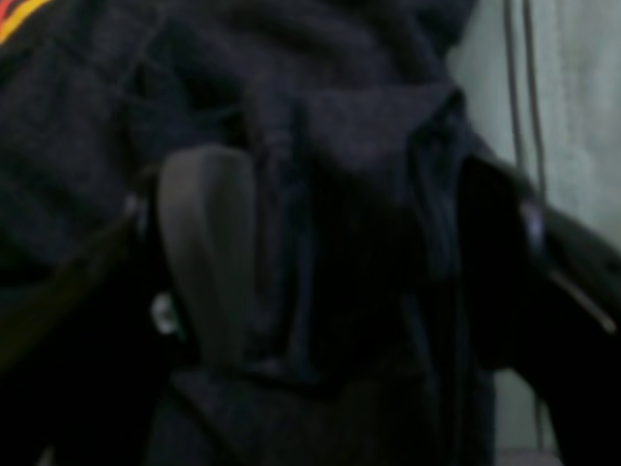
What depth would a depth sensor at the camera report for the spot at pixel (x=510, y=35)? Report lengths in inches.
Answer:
6.4 in
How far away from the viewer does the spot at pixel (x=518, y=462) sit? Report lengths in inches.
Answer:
5.7 in
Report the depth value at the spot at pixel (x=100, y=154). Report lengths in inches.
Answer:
6.1 in
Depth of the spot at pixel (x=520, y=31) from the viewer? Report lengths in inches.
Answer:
6.4 in
